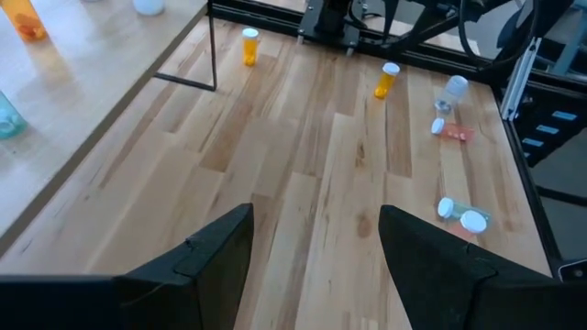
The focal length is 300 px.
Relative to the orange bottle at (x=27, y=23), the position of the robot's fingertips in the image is lower.
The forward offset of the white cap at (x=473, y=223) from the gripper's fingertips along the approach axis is 202 millimeters.
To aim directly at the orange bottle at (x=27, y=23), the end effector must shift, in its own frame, up.
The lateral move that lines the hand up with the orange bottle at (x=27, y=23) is 269 millimeters left.
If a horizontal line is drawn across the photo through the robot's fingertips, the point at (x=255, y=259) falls below it.
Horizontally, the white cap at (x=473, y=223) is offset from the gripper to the right.
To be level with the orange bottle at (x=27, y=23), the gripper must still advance 217 millimeters.
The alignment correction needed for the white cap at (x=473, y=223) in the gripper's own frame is 195 millimeters right and 121 millimeters down.
